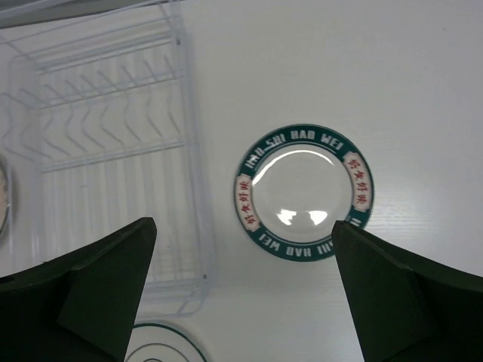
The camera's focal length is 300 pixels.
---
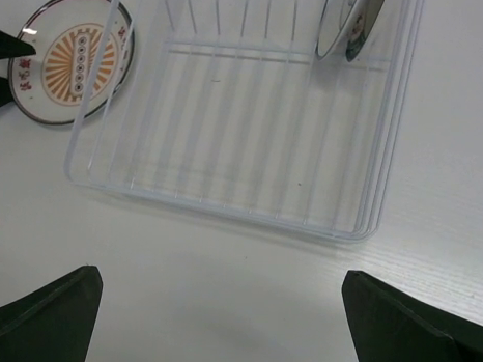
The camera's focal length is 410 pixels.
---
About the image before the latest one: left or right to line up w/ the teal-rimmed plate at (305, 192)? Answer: I'd say right.
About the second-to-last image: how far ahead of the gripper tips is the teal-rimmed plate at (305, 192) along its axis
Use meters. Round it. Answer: 0.17 m from the fingertips.
